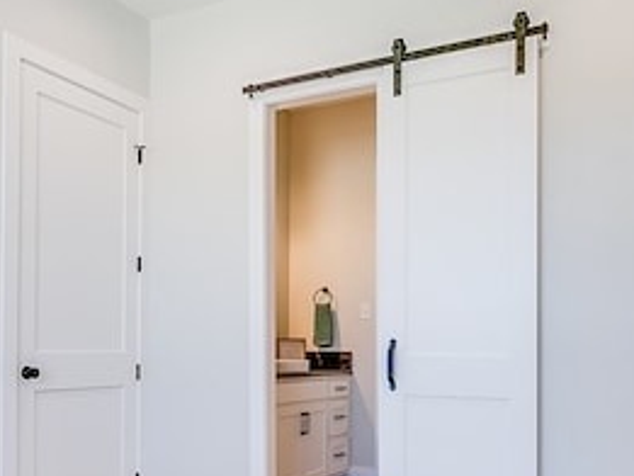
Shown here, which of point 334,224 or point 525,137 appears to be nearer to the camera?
point 525,137

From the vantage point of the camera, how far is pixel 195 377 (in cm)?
399

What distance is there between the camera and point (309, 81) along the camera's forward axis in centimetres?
390

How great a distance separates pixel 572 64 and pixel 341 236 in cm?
279

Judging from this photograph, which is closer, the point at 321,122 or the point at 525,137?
the point at 525,137

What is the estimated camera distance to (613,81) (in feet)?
10.8

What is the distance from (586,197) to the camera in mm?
3253

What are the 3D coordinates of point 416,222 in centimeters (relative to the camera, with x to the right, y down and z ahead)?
(45, -6, 352)

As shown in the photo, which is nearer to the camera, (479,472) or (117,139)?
(479,472)

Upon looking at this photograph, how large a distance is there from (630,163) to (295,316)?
128 inches

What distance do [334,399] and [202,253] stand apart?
5.72 ft

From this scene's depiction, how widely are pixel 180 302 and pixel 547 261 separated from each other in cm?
193

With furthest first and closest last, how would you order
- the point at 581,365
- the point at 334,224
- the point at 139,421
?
the point at 334,224, the point at 139,421, the point at 581,365

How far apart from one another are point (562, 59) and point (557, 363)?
1290mm

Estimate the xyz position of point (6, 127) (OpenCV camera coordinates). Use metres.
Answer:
(-1.44, -0.50, 3.36)

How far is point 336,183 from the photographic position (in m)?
5.97

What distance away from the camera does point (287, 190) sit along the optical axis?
6.12 m

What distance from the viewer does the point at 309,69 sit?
155 inches

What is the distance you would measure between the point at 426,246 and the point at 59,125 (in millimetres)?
1906

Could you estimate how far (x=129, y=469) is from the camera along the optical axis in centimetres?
395

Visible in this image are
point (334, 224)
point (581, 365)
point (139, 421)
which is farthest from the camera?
point (334, 224)

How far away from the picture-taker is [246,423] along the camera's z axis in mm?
3834

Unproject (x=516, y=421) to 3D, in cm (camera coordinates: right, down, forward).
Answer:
(84, 80, 321)
